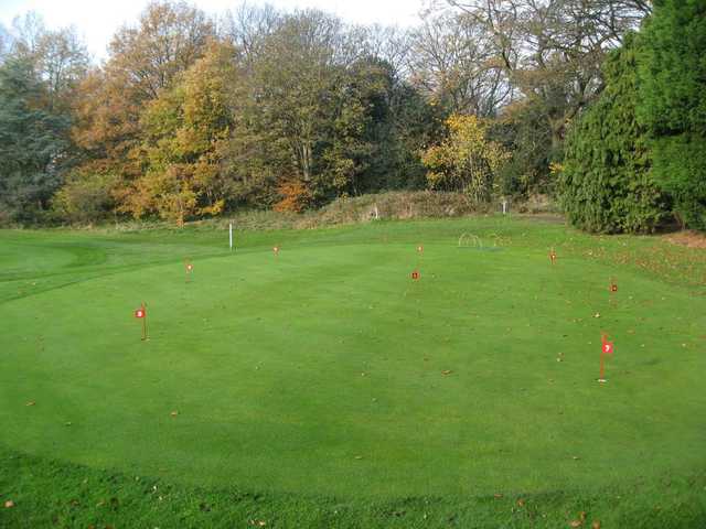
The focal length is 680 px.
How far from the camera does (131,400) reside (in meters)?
5.98

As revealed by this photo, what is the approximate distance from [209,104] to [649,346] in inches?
1305

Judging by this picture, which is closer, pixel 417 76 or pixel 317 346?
pixel 317 346

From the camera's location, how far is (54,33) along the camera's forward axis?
43938 millimetres

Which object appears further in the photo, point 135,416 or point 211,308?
point 211,308

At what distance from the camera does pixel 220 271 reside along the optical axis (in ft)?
44.5

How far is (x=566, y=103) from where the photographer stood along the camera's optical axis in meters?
32.1

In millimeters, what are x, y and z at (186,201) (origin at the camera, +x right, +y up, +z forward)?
(-9302, 3554, 37875)

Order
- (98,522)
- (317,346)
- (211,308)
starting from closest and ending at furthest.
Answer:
1. (98,522)
2. (317,346)
3. (211,308)

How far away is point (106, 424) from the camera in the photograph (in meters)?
5.41

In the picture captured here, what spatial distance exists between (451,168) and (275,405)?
3212cm

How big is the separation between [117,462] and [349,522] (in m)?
1.79

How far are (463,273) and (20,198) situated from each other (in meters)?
34.7

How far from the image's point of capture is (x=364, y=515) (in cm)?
413

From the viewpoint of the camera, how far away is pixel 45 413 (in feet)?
18.6

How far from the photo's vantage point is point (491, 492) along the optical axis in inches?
170

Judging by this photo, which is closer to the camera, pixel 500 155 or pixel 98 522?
pixel 98 522

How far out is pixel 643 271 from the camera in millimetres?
14031

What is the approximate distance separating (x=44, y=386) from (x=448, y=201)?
25335mm

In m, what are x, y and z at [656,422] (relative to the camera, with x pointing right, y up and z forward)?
(2.41, -1.26, 5.37)

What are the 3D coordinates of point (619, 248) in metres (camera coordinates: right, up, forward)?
(6.92, 0.42, 17.55)

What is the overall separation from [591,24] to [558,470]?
1125 inches

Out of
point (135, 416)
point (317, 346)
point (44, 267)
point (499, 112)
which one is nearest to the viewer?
point (135, 416)
